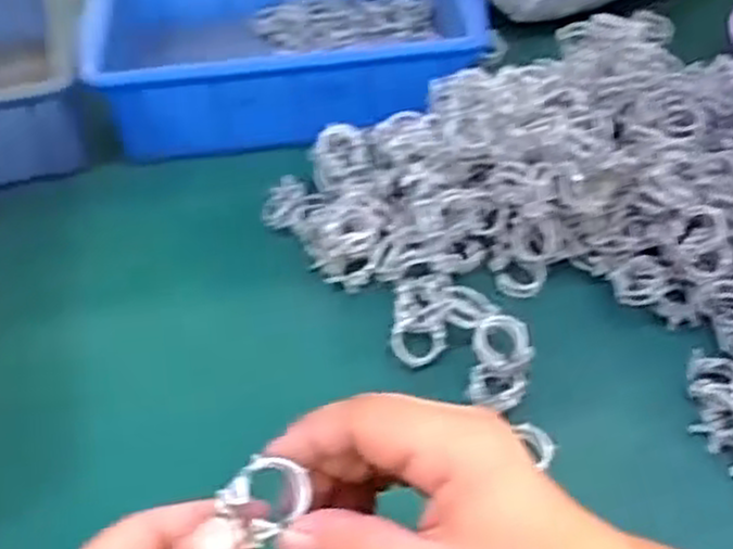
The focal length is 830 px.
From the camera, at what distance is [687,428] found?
15.38 inches

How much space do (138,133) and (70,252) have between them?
83mm

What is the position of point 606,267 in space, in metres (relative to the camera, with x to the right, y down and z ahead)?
(0.129, -0.004, 0.440)

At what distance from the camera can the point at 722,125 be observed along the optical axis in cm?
46.4

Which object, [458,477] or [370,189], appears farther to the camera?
[370,189]

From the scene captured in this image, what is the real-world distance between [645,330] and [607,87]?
0.489 ft

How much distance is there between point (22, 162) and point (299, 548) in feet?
1.153

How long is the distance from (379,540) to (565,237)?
22.6 centimetres

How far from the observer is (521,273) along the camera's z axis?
17.95 inches

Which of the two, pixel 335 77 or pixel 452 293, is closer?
pixel 452 293

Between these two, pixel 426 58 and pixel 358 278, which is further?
pixel 426 58

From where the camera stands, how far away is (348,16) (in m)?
0.612

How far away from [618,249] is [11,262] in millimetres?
340

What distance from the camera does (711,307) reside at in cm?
41.8

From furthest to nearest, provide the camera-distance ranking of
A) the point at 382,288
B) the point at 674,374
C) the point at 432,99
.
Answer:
the point at 432,99, the point at 382,288, the point at 674,374

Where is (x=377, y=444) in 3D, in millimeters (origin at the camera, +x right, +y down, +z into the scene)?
(4, 55, 274)

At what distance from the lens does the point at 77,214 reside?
1.742 ft

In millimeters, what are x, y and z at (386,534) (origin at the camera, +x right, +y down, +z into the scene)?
(7, 85, 273)

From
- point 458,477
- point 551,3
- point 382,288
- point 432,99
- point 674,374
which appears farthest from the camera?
point 551,3

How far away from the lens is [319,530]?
0.904 ft

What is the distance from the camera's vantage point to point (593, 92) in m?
0.480

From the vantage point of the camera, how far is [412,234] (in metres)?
0.451

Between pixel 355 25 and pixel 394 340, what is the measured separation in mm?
287
